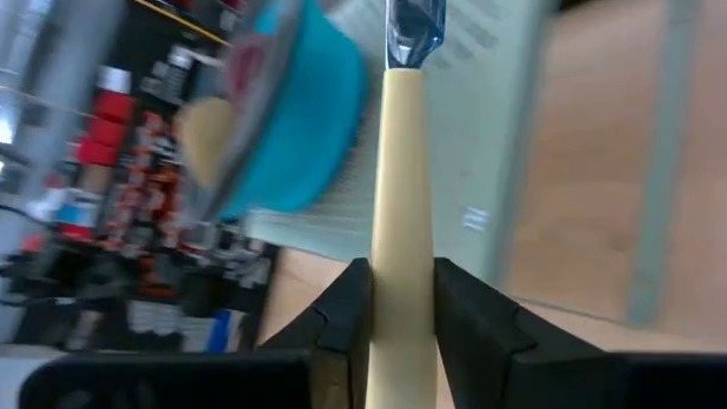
Please give distance of the surface at (x=586, y=267) from the surface at (x=251, y=35).
Answer:
The surface at (x=586, y=267) and the surface at (x=251, y=35) sit about 26 cm from each other.
So how far away from us is the surface at (x=353, y=329) in this picture?
Answer:
The surface at (x=353, y=329) sits 7 cm from the camera.
In this picture, how far from the camera is the surface at (x=581, y=85)?
Answer:
Along the camera's viewing axis, the surface at (x=581, y=85) is 30 cm out.
If I drew a straight line from the surface at (x=121, y=19) to the surface at (x=581, y=85), how long would it be?
Answer:
As the crow flies, the surface at (x=121, y=19) to the surface at (x=581, y=85) is 475 cm.
The surface at (x=353, y=329) from the surface at (x=275, y=232), distance?
Answer:
The actual distance between the surface at (x=353, y=329) and the surface at (x=275, y=232) is close to 28 cm.
Of the two, the surface at (x=586, y=267) and the surface at (x=251, y=35), which one is farther back?
Answer:
Comparing how far the surface at (x=586, y=267) and the surface at (x=251, y=35) are from the camera, the farther is the surface at (x=586, y=267).
Report the depth value at the surface at (x=121, y=19).
Answer:
The surface at (x=121, y=19) is at a depth of 384 cm.
Please tell me the depth of the surface at (x=275, y=232) as seen from the camera.
Answer:
Seen from the camera, the surface at (x=275, y=232) lies at a depth of 34 cm.
